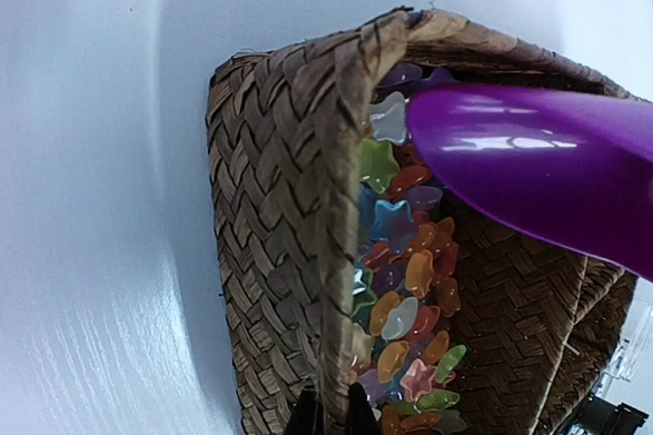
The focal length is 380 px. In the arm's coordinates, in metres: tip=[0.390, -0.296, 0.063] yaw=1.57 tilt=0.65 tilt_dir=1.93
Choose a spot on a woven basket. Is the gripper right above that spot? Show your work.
Woven basket: pixel (538, 320)
Going straight down, the gripper lands at: (247, 319)
Offset right in the picture: about 0.094 m
Offset up in the picture: about -0.004 m
Picture right, in the arm's axes = (cos(yaw), sin(yaw)) = (cos(1.57), sin(1.57)) = (0.001, 1.000)
Picture up, in the arm's axes = (-sin(yaw), cos(yaw)) = (-1.000, 0.001)
Move = offset right * picture right + offset up * picture up = 0.094 * (0.001, 1.000) + (-0.004) * (-1.000, 0.001) = (0.004, 0.094) m
New position = tip + move = (0.390, -0.296) + (0.004, 0.094) = (0.394, -0.202) m
Distance to move = sqrt(0.004^2 + 0.094^2) = 0.094 m
Lined up (within 0.02 m)? 0.094 >= 0.02, so no
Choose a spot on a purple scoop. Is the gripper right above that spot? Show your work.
Purple scoop: pixel (583, 142)
Going straight down, the gripper lands at: (247, 319)
Offset right in the picture: about 0.061 m
Offset up in the picture: about 0.069 m
Picture right, in the arm's axes = (cos(yaw), sin(yaw)) = (cos(1.57), sin(1.57)) = (0.001, 1.000)
Picture up, in the arm's axes = (-sin(yaw), cos(yaw)) = (-1.000, 0.001)
Move = offset right * picture right + offset up * picture up = 0.061 * (0.001, 1.000) + 0.069 * (-1.000, 0.001) = (-0.069, 0.061) m
New position = tip + move = (0.390, -0.296) + (-0.069, 0.061) = (0.321, -0.235) m
Distance to move = sqrt((-0.069)^2 + 0.061^2) = 0.092 m
Lined up (within 0.02 m)? 0.092 >= 0.02, so no
